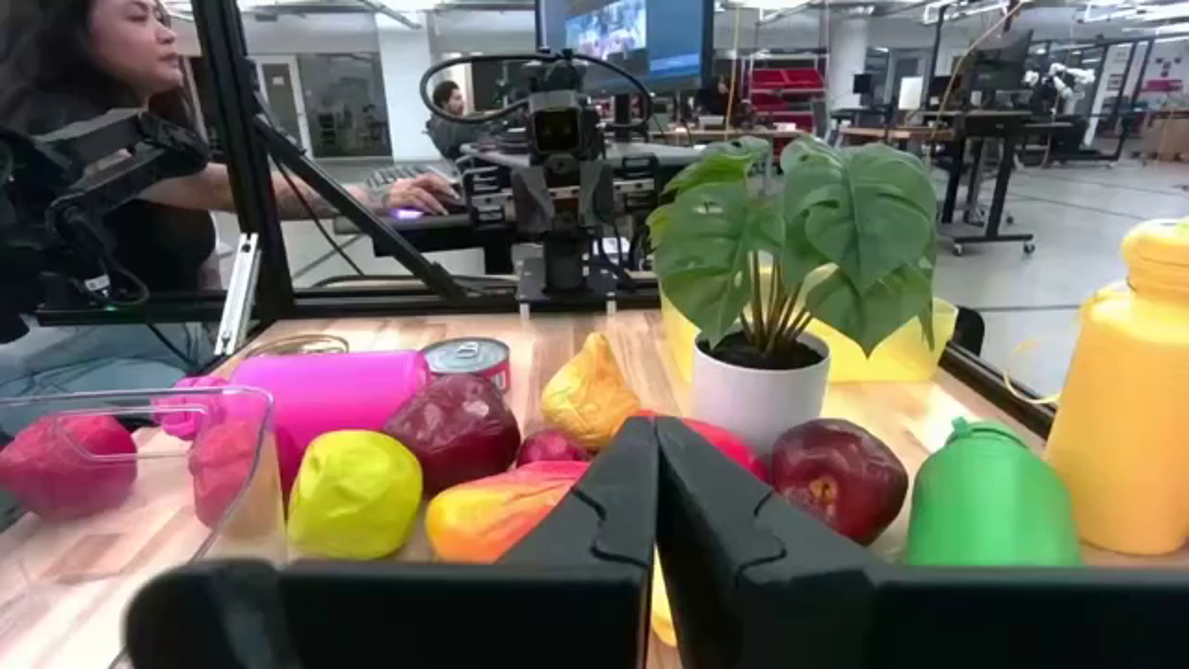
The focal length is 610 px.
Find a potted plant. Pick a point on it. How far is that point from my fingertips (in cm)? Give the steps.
Where the fingertips would meet: at (653, 440), depth ≈ 10.9 cm
Potted plant: at (803, 251), depth ≈ 30.9 cm
Ahead = object depth − fingertip depth = 30.9 − 10.9 = 20.0 cm
Right of the fingertips ≈ 9.6 cm
Down from the fingertips ≈ -6.2 cm
Total distance = √(ahead² + right² + down²) = √(20.0² + 9.6² + (-6.2)²) = 23.0 cm
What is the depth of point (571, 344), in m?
0.661
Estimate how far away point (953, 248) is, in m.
4.432
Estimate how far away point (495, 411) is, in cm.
40.2
